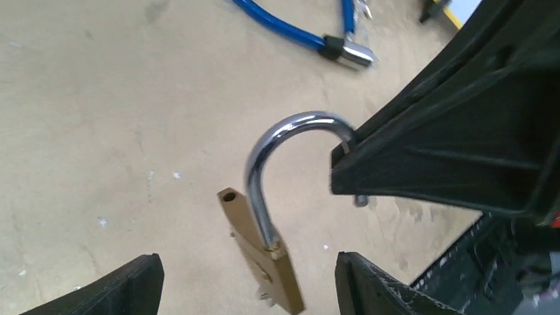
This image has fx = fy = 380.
In the direction the gripper is pointing, would moving 0.01 metres leave the fingertips short of the padlock at (266, 246)?
a. Yes b. No
Answer:
a.
fingertips past the shackle at (309, 121) after moving the gripper 0.072 metres forward?
a. Yes b. No
Answer:
a.
Which sideways move, left or right, gets the gripper away from the shackle at (309, 121)?
a. left b. right
Answer:
a.
If someone slid the padlock at (266, 246) over to the shackle at (309, 121), would it travel up or down in the frame?
a. down b. up
Answer:
b.
